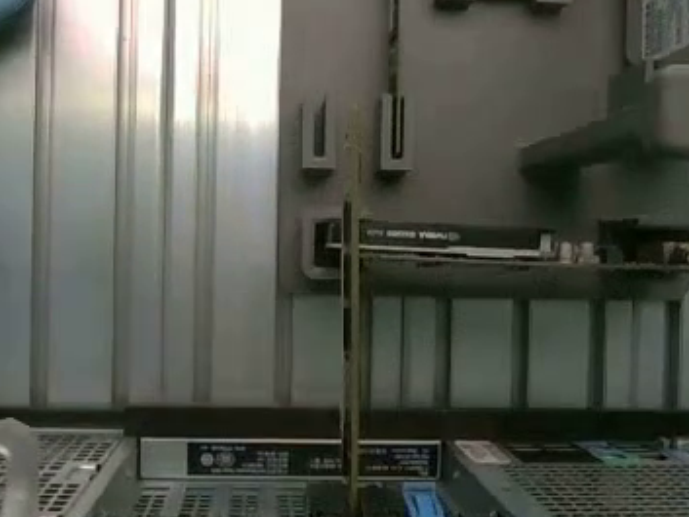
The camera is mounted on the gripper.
1. What's the straight distance from the spot at pixel 498,112 over to the spot at pixel 391,188 (millimetres)? Roughly is fine.
65 millimeters
2. The spot at pixel 611,363: more than 200 millimeters from the lens or not?
yes
3. Work out how far the spot at pixel 463,100 is from the spot at pixel 471,309. Give it in millimetres. Roughly is fine.
That's roughly 103 millimeters.
4. Are the camera and the spot at pixel 391,188 separated by more than 260 millimeters?
yes
5. What is the distance between the camera and the spot at pixel 555,338 (millimetres)? Roughly is fine.
Somewhere near 391 millimeters.
6. How far from the camera would you say the spot at pixel 498,112 is (millimetres)? Roughly is fine.
The spot at pixel 498,112 sits about 380 millimeters away.
7. Please tell me the depth of the spot at pixel 463,100 as seen from the camera. Give it in millimetres. Roughly is fine.
It's roughly 378 millimeters from the lens.
8. Camera-to-spot at pixel 75,135 range (millimetres)? Roughly is fine.
About 365 millimeters.
